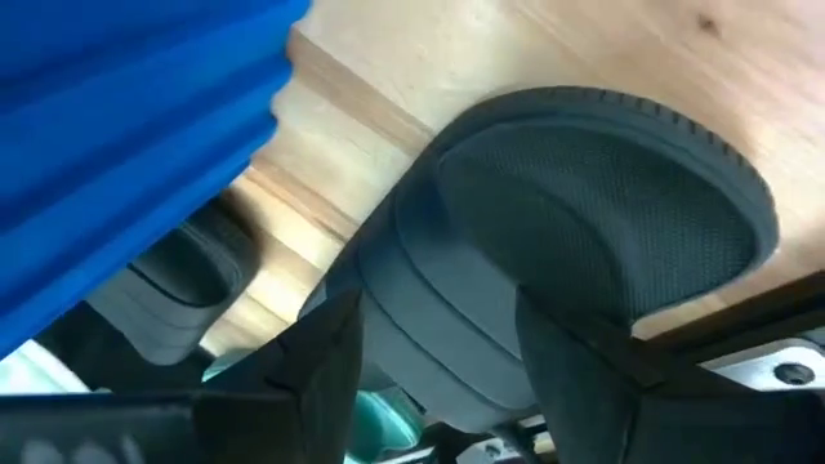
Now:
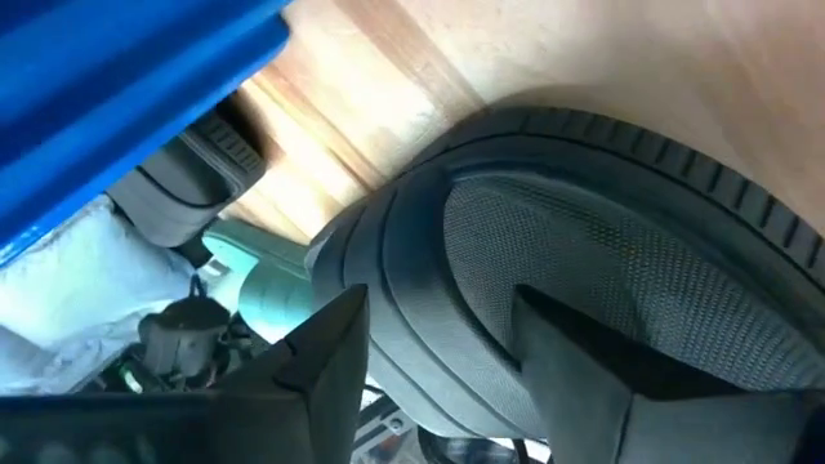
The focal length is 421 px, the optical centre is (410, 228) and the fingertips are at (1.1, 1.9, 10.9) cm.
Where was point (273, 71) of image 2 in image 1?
[265, 162]
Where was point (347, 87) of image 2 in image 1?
[325, 153]
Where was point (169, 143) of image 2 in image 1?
[168, 238]
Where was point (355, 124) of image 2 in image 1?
[334, 184]
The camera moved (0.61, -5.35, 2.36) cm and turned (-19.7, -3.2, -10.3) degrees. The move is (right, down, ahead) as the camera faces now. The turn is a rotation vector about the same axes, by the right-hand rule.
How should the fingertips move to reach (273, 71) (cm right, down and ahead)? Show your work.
Match in image 1: (265, 162)
Lens distortion: small
Without the rotation = (265, 162) rotated by (19.7, 3.2, 10.3) degrees = (303, -25)
Parallax in y = -25 - 71 = -96 px
Pixels from centre = -25 - 228 = -253 px
Depth = (focal length * move down - pixels from centre * move ahead) / parallax = (421 * (-5.35) - (-253) * 2.36) / (-96) = (-2252.35 - (-597.08)) / (-96) = -1655.27 / (-96) = 17.2 cm
Right of the camera = (x - centre x) * depth / focal length = (273 - 410) * 17.2 / 421 = -5.6 cm
Down from the camera = (y - centre y) * depth / focal length = (71 - 228) * 17.2 / 421 = -6.4 cm
Offset = (right, down, depth) - fingertips = (-5.6, -6.4, 17.2) - (1.1, 1.9, 10.9) = (-6.7, -8.3, 6.3) cm
Would the fingertips close on that exact spot? no
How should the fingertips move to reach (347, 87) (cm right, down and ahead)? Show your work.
Match in image 1: (325, 153)
Lens distortion: small
Without the rotation = (325, 153) rotated by (19.7, 3.2, 10.3) degrees = (370, -25)
Parallax in y = -25 - 87 = -112 px
Pixels from centre = -25 - 228 = -253 px
Depth = (focal length * move down - pixels from centre * move ahead) / parallax = (421 * (-5.35) - (-253) * 2.36) / (-112) = (-2252.35 - (-597.08)) / (-112) = -1655.27 / (-112) = 14.8 cm
Right of the camera = (x - centre x) * depth / focal length = (347 - 410) * 14.8 / 421 = -2.2 cm
Down from the camera = (y - centre y) * depth / focal length = (87 - 228) * 14.8 / 421 = -5.0 cm
Offset = (right, down, depth) - fingertips = (-2.2, -5.0, 14.8) - (1.1, 1.9, 10.9) = (-3.3, -6.9, 3.9) cm
Would the fingertips close on that exact spot? no
